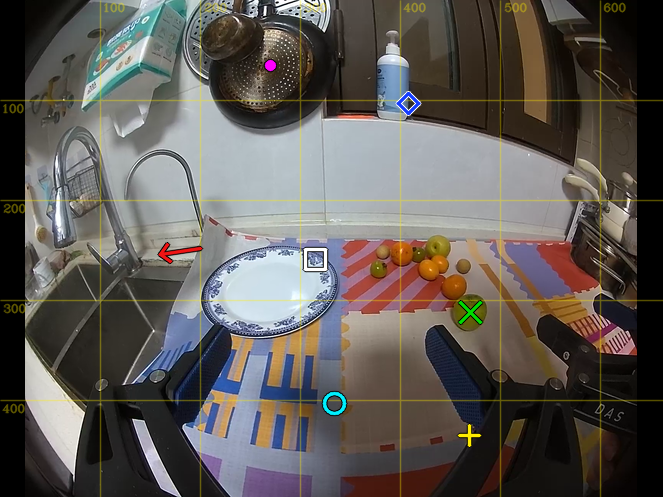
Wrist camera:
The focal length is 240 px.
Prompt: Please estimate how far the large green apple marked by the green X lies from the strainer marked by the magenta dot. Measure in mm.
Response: Looks like 460 mm.

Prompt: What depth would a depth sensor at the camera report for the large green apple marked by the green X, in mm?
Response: Estimated at 257 mm.

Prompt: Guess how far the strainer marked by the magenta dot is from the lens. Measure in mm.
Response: About 266 mm from the camera.

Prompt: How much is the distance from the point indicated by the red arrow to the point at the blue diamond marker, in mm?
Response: Roughly 640 mm in a straight line.

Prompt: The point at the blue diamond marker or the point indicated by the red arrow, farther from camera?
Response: The farther one is the point indicated by the red arrow.

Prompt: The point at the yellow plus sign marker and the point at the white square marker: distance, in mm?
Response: I'd say 354 mm.

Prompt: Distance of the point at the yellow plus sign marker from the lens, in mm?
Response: Its depth is about 157 mm.

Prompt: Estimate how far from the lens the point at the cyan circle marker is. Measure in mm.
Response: It's 210 mm away.

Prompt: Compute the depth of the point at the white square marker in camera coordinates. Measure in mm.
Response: I'd say 412 mm.

